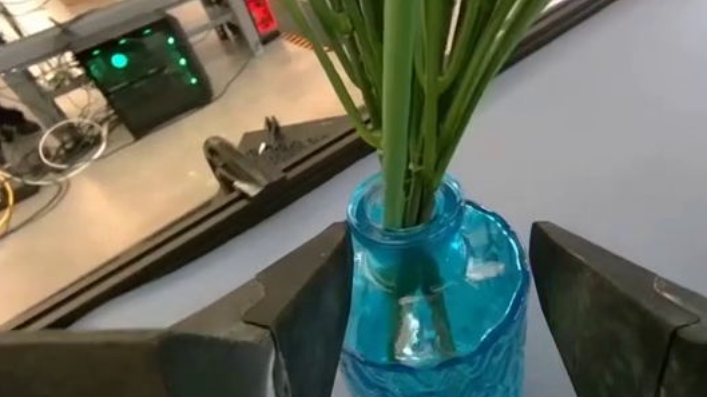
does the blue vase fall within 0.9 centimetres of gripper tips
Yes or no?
No
